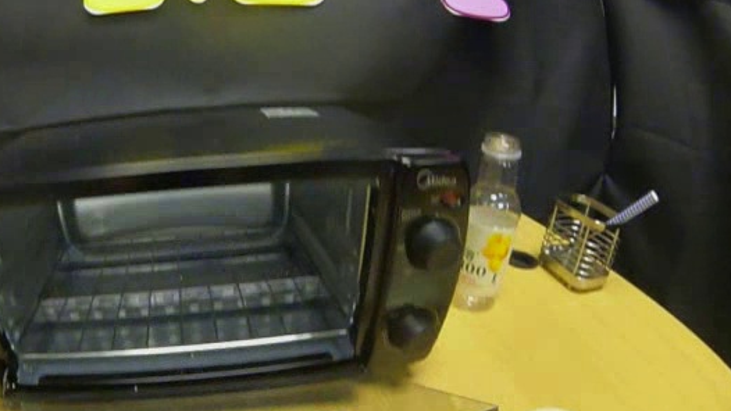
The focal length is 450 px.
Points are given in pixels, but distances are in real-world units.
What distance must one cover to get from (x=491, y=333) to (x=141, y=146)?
1.108 ft

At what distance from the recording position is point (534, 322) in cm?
41.0

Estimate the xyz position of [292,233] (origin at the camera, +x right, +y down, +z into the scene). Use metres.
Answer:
(-0.068, 0.030, 0.408)

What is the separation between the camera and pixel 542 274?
51.1 cm

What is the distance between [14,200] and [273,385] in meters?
0.211

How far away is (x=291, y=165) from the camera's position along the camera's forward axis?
224 mm

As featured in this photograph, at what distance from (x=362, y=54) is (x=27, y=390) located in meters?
0.611

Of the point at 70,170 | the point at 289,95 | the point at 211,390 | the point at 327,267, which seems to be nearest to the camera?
the point at 70,170

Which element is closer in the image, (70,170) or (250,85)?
(70,170)

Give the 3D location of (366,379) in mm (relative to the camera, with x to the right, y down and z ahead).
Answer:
(8, 144, 309)

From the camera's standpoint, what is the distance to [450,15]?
26.46 inches

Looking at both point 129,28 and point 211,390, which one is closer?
point 211,390

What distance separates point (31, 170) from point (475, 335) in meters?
0.372

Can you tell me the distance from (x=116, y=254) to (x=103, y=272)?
1.42 inches

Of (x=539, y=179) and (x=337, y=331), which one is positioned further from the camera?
(x=539, y=179)

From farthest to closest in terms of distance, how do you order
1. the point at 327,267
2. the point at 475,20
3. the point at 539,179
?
the point at 539,179
the point at 475,20
the point at 327,267

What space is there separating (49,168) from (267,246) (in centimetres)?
24.5

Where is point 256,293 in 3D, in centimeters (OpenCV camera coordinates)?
(-8.3, 7.8, 33.0)

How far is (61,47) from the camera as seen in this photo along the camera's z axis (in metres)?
0.432

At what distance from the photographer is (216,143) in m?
0.246

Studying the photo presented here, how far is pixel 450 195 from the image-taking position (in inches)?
10.30

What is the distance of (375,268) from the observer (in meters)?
0.265

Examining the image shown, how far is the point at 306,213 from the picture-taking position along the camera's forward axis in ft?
1.211
